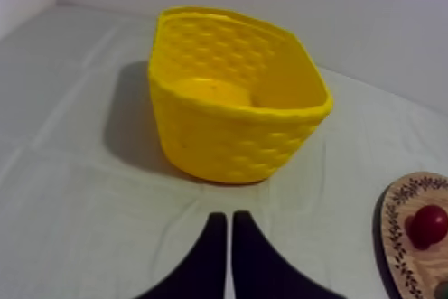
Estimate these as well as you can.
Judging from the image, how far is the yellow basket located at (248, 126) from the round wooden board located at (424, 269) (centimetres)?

Best guess: 27.7 cm.

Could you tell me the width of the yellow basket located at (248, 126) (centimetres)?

I'd say 17.4 cm.

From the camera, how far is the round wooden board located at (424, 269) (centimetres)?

I'd estimate 36.0 cm.

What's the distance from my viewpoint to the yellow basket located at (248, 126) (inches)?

12.5 in.

